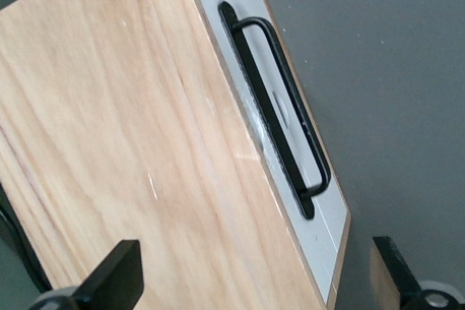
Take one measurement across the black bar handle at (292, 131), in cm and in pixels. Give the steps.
Real size: about 16.2 cm
Endpoints: (246, 18), (318, 193)
Apparent size = sqrt((318 - 246)^2 + (193 - 18)^2) = 189 px
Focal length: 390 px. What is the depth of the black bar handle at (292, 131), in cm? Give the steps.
Distance from the camera = focal length * real size / apparent size = 390 * 16.2 / 189 = 33.4 cm
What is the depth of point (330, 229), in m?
0.403
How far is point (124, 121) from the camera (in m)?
0.321
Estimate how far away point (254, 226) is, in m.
0.311
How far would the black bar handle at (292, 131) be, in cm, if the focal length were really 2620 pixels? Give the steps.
Distance from the camera = focal length * real size / apparent size = 2620 * 16.2 / 189 = 224.6 cm
